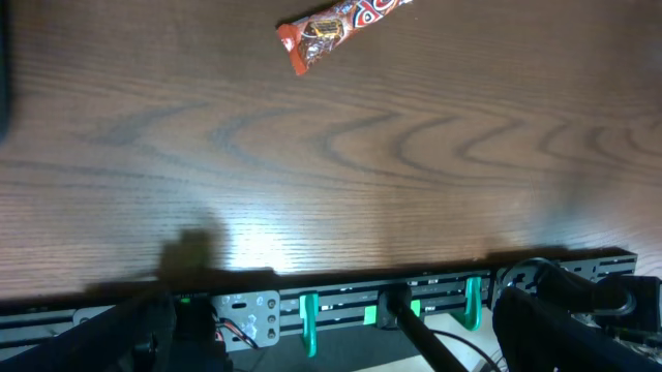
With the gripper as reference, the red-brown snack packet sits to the left.
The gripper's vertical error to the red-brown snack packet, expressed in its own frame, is 6.1 cm up.
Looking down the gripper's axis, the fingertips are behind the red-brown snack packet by 31.1 cm.
